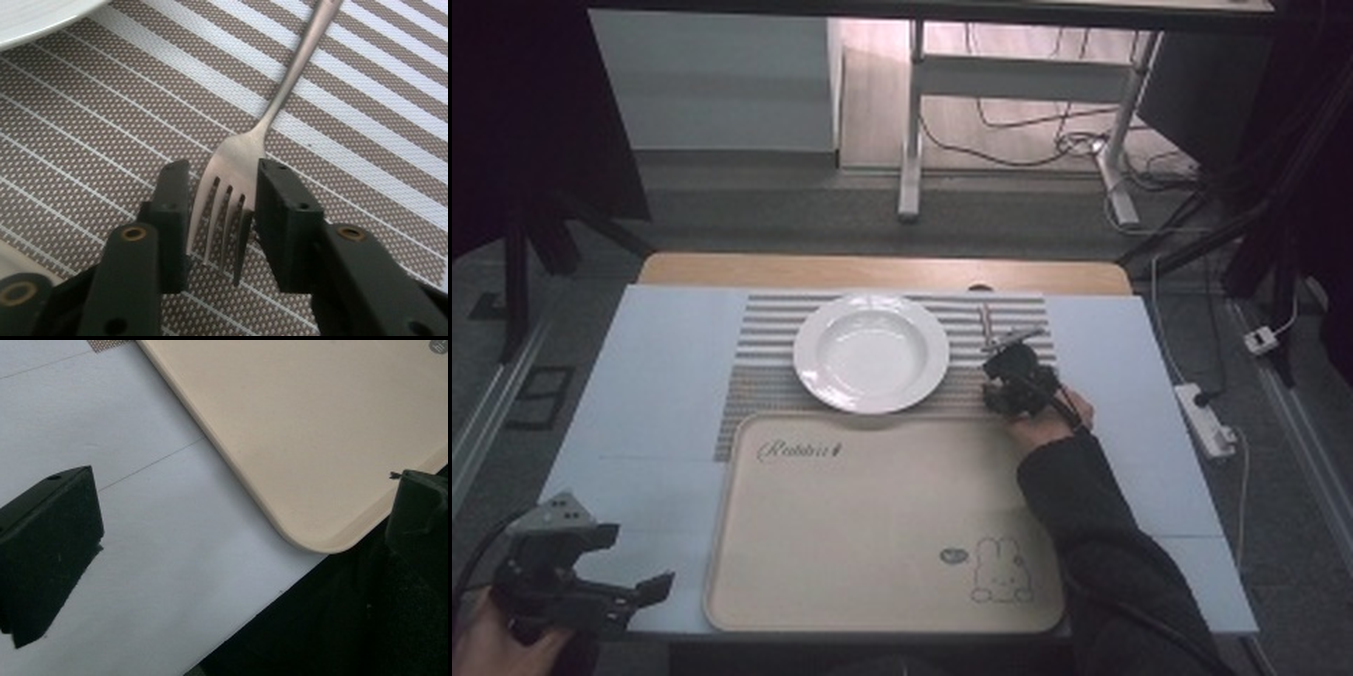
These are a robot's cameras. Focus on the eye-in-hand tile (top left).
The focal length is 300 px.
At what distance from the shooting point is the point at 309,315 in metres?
0.11

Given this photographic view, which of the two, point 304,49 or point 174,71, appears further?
point 304,49

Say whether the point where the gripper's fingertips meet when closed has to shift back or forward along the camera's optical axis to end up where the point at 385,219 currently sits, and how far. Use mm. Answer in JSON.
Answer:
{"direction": "forward", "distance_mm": 19}

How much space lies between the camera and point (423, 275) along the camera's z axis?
0.419 feet

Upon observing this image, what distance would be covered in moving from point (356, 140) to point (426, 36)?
0.09 metres

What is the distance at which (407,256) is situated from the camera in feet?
0.42

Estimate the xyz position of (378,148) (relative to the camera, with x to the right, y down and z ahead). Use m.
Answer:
(0.069, -0.009, 0.144)

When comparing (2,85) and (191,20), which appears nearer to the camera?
(2,85)

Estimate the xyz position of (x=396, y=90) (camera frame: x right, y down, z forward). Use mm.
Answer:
(86, -39, 160)

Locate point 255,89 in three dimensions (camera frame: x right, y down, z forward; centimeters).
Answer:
(1.3, -3.5, 13.6)

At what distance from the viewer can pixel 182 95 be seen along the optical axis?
0.410 feet

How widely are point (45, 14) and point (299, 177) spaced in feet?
0.35

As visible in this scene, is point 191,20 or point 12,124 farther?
point 191,20

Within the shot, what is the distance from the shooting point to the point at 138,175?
4.28 inches

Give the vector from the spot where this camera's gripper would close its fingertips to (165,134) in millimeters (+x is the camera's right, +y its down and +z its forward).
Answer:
(-21, -21, 5)

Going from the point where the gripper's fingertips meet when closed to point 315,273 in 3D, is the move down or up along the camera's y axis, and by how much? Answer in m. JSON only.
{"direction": "down", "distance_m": 0.017}

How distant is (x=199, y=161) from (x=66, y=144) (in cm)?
4.9

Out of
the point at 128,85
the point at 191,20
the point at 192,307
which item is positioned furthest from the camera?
the point at 191,20

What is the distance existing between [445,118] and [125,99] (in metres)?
0.16

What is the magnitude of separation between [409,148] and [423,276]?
0.06 metres

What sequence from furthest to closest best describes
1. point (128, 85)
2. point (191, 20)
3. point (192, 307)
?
point (191, 20) > point (128, 85) > point (192, 307)

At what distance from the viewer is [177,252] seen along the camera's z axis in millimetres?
72

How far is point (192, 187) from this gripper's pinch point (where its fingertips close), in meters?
0.01

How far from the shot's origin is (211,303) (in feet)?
0.33

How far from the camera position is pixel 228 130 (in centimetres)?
12.6

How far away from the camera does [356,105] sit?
14.9cm

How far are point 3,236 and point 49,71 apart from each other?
6.4cm
